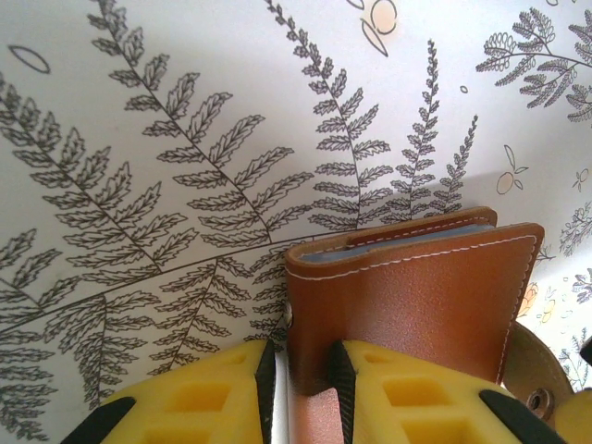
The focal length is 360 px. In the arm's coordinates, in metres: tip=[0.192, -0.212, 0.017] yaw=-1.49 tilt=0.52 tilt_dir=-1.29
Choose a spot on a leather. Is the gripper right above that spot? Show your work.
Leather: pixel (438, 301)
Spot straight below the gripper: (306, 354)
Error right in the picture ~ 0.035 m
Error up in the picture ~ 0.010 m
Picture right, in the arm's axes = (cos(yaw), sin(yaw)) = (cos(-1.49), sin(-1.49)) = (0.081, -0.997)
Picture up, in the arm's axes = (-sin(yaw), cos(yaw)) = (0.997, 0.081)
Move = error right * picture right + error up * picture up = 0.035 * (0.081, -0.997) + 0.010 * (0.997, 0.081) = (0.013, -0.034) m
Goal = tip + move = (0.192, -0.212) + (0.013, -0.034) = (0.205, -0.246) m
Distance to move = sqrt(0.013**2 + (-0.034)**2) = 0.036 m
Lined up (within 0.02 m)? 0.036 >= 0.02, so no
